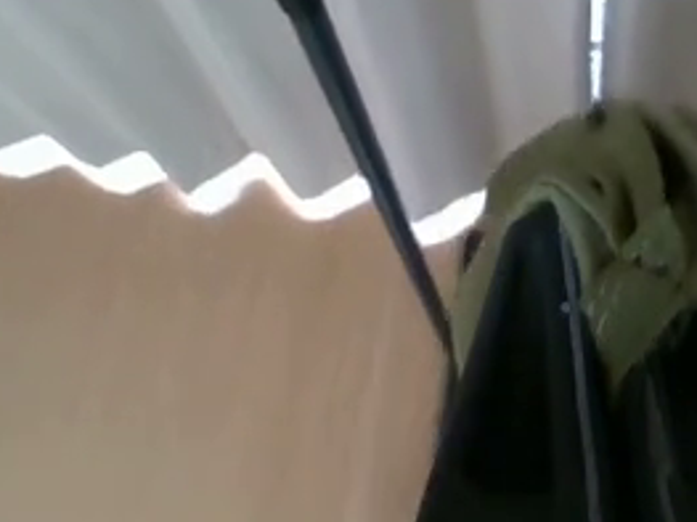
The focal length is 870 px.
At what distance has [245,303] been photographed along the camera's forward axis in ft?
4.13

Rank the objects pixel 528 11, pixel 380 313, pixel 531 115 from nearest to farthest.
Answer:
pixel 528 11 → pixel 531 115 → pixel 380 313

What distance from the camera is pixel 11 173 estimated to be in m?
1.44

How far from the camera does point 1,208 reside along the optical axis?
1.42m

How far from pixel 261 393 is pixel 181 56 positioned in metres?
0.45

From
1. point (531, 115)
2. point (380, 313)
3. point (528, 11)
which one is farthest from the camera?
point (380, 313)

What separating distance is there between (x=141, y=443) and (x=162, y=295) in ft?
0.69

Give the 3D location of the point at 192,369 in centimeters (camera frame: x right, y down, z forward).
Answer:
(-20.7, 14.9, 124.2)

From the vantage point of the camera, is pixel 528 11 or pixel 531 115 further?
pixel 531 115

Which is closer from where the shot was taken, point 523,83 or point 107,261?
point 523,83

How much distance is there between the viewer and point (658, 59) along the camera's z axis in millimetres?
833

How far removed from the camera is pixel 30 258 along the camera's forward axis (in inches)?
54.15

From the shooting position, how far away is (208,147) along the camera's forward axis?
4.067 ft

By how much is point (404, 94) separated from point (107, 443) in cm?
63.0

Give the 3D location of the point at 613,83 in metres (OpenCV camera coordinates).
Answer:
(0.281, -0.190, 0.887)

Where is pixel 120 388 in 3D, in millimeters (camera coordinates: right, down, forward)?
(-304, 175, 1260)

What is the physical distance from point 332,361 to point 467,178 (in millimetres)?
308

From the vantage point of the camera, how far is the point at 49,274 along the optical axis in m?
1.36

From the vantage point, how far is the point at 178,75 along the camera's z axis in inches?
43.14

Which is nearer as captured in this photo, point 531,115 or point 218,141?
point 531,115

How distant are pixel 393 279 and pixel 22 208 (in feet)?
1.93

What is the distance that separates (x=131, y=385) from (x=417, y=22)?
0.67m

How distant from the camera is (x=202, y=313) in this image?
1268 millimetres
